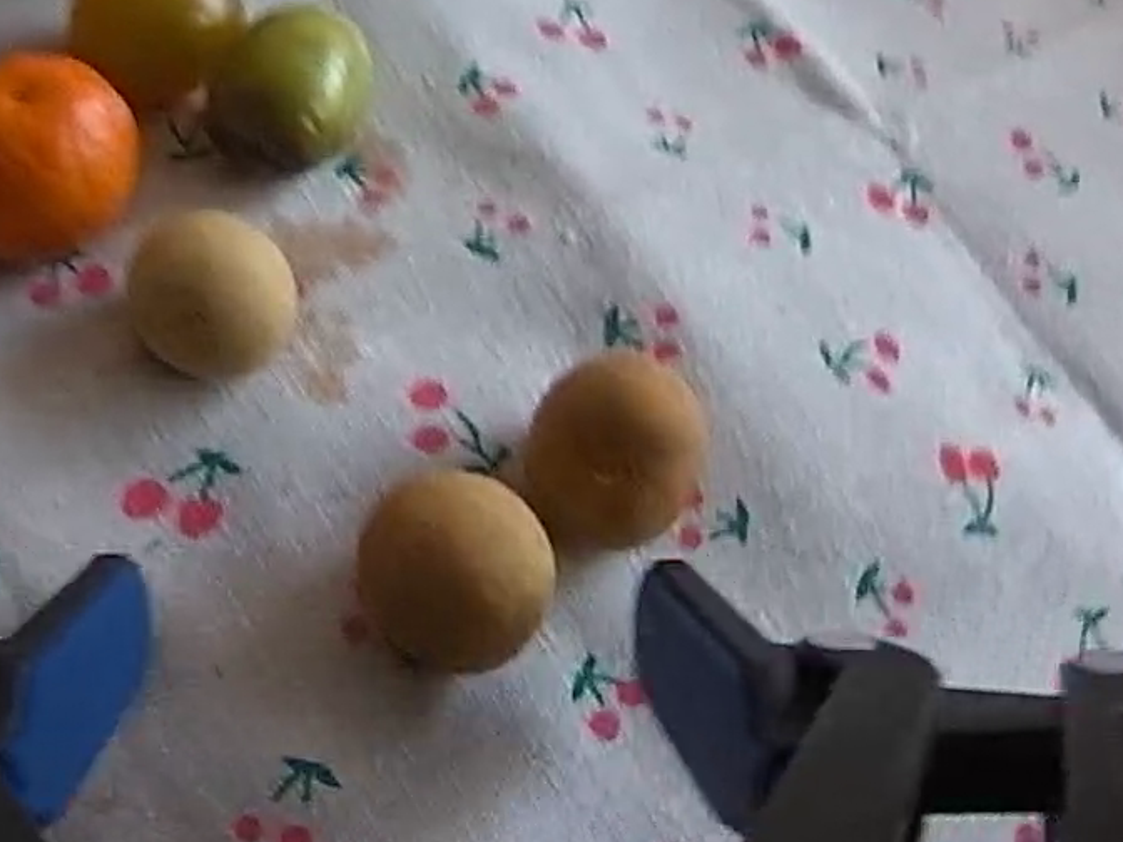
Q: Should the operator aim the camera further left or right to push the pale round fruit at (x=214, y=291) out of the frame sooner?
A: right
Q: To put the pale round fruit at (x=214, y=291) at the image centre by sliding the object itself, should it move left or right?
A: right
Q: Which one, the brown fruit at (x=457, y=572) or the dark green tomato at (x=156, y=29), is not the rightmost of the two?
A: the dark green tomato
Q: Suppose someone rolled the dark green tomato at (x=156, y=29) directly at the brown fruit at (x=457, y=572). Would it head toward the left or right of the photo?
A: right
